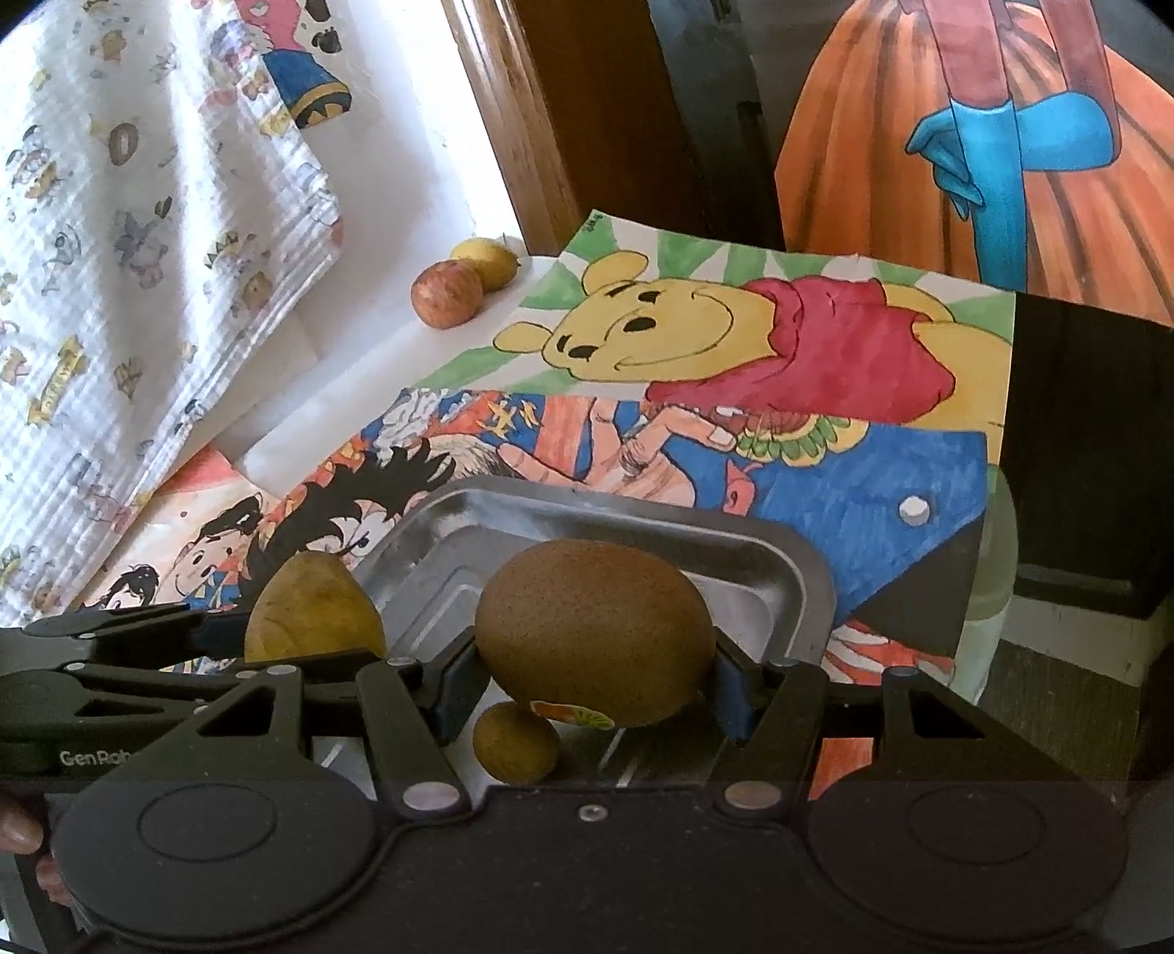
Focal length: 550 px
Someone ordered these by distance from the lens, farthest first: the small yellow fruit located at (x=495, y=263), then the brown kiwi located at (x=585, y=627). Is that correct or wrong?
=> correct
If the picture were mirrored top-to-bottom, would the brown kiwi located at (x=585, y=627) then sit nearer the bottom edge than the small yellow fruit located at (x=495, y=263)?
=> no
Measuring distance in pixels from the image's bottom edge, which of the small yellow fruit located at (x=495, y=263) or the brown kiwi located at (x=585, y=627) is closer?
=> the brown kiwi
